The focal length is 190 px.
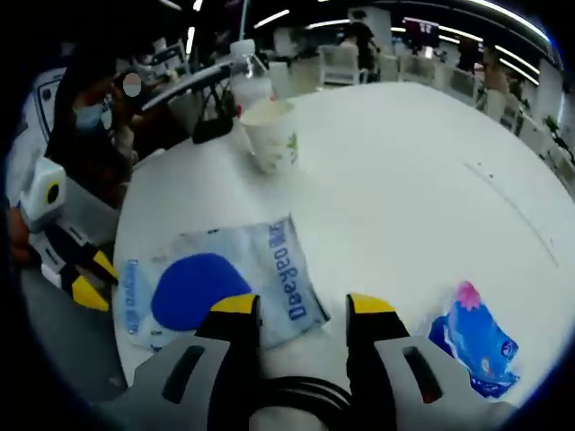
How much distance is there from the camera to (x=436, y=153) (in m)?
0.240

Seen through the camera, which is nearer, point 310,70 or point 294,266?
point 294,266

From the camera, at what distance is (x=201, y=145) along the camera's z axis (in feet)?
1.156

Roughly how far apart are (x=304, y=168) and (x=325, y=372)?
0.224 metres

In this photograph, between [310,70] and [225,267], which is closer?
[225,267]

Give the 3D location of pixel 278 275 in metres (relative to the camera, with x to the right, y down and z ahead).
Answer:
(-0.013, 0.048, 0.135)

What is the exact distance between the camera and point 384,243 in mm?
159

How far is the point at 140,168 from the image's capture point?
1.183 feet

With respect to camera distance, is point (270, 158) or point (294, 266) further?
point (270, 158)

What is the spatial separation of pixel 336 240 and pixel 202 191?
191 millimetres

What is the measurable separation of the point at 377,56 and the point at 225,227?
11.133 feet

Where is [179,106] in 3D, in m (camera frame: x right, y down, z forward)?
(-1.016, -0.906, 1.245)

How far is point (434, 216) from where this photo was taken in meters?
0.167

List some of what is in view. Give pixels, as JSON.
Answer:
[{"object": "black cable coil", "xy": [296, 395]}]

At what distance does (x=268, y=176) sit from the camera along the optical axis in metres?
0.243

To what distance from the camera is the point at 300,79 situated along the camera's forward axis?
113.56 inches

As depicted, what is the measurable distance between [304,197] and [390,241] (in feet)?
0.336

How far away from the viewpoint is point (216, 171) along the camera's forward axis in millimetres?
272
